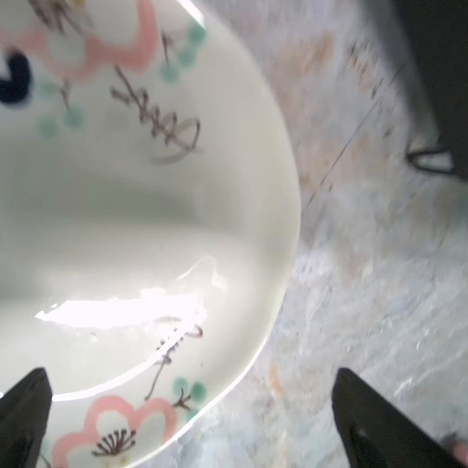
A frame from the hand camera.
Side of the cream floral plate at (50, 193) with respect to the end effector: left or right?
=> Left!
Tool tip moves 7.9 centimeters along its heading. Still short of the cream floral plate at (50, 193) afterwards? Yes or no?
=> No.
